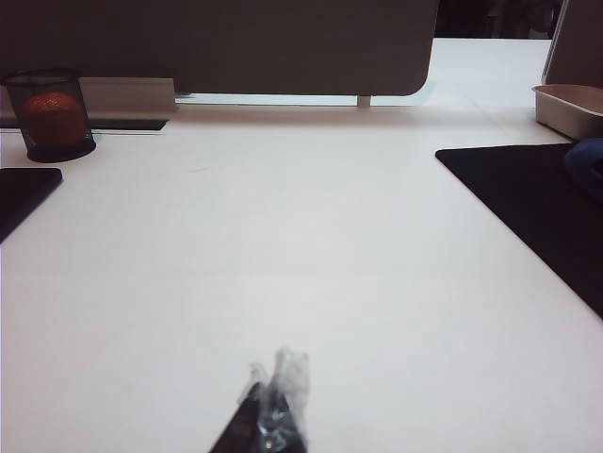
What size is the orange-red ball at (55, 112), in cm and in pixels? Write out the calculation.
Actual size ≈ 6.7 cm
Opposite edges: (55, 92), (55, 146)
Size in the image = 146 − 92 = 54 px
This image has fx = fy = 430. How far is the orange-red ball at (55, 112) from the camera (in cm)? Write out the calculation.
Distance from the camera = focal length × actual size / size in the image = 430 × 6.7 / 54 = 53.4 cm
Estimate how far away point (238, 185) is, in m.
0.50
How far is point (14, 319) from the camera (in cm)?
31.1
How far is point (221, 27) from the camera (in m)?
0.68
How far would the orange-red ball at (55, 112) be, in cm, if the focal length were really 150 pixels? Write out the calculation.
Distance from the camera = focal length × actual size / size in the image = 150 × 6.7 / 54 = 18.6 cm
